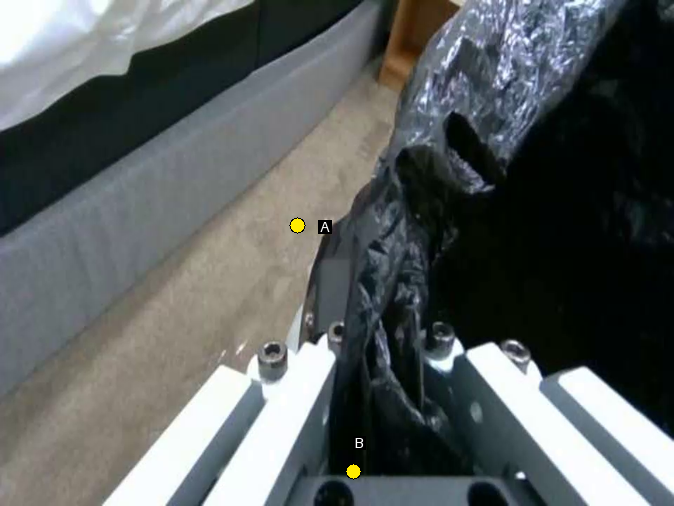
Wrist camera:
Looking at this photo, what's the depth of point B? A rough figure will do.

0.10 metres, roughly.

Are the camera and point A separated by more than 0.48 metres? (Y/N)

Y

